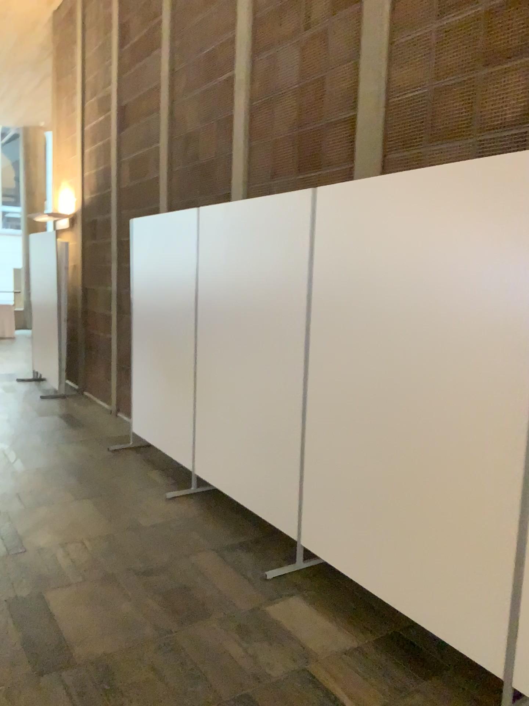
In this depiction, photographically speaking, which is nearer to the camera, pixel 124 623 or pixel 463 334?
pixel 463 334

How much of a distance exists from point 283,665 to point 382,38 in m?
2.74

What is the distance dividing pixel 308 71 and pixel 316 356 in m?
1.59

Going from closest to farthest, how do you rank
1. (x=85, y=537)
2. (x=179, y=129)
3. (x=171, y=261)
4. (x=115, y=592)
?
(x=115, y=592) → (x=85, y=537) → (x=171, y=261) → (x=179, y=129)

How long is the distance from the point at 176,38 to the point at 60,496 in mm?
3506

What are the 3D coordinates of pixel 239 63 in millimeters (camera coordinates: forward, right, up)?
(3824, -168, 1862)

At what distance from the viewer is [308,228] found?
2.87 meters

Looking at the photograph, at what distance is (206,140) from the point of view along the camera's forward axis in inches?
169

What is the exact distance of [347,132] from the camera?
117 inches

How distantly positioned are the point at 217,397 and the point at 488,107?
2.23 meters

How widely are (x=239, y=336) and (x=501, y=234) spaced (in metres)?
1.78

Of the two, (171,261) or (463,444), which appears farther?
(171,261)

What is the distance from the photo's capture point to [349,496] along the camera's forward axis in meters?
2.70

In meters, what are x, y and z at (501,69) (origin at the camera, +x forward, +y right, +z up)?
(2.24, 0.90, 1.07)

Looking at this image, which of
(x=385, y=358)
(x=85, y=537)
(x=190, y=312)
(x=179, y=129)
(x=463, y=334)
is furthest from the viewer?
(x=179, y=129)

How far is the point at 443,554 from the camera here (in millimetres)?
2244

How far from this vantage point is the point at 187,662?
2.29 meters

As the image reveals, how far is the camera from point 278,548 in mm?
3209

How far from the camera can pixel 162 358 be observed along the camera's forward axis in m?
4.47

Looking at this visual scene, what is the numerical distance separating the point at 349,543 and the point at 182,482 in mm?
1738

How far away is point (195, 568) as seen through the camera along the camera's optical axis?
9.85ft

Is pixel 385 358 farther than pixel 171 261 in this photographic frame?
No

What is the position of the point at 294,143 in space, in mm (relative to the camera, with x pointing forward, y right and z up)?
(3357, 166, 1180)
